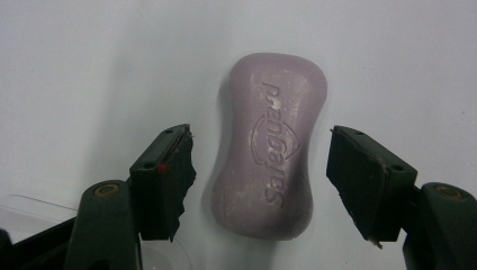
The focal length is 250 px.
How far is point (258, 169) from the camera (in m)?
0.110
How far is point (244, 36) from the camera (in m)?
0.148
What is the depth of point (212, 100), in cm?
14.6
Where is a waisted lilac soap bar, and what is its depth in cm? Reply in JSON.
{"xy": [262, 199], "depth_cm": 10.9}
